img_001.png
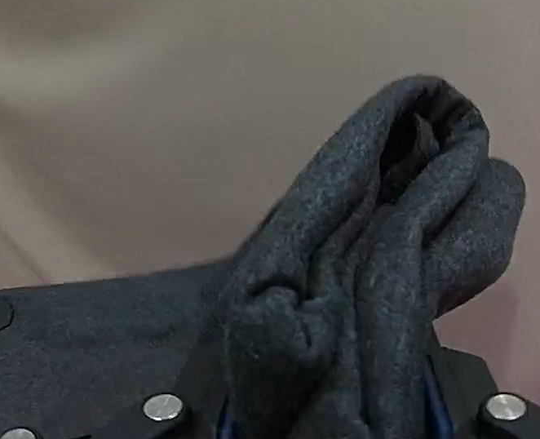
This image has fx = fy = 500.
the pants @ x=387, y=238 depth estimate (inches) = 3.8
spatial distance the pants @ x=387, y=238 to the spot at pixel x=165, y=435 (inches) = 2.2
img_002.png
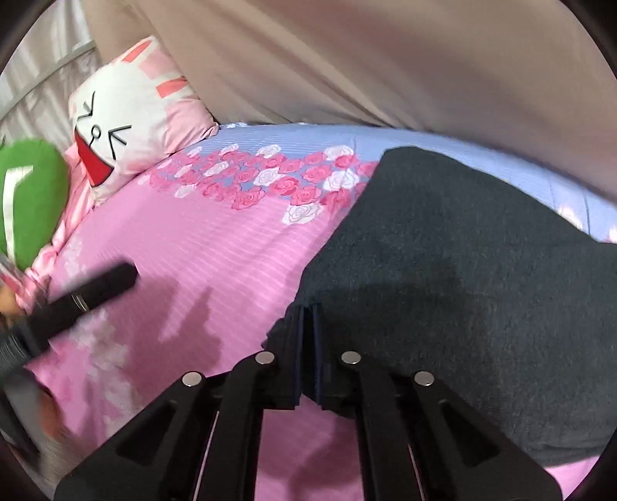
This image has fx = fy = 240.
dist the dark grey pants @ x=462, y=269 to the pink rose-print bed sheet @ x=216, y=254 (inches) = 6.2
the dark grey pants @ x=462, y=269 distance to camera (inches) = 4.0
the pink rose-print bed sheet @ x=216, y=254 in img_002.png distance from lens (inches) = 6.4
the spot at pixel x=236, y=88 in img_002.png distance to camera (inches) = 14.0
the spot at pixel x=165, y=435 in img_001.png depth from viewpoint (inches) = 3.0
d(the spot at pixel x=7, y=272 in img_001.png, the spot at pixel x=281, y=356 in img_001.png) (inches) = 25.6
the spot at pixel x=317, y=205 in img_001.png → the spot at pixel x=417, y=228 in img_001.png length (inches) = 0.8
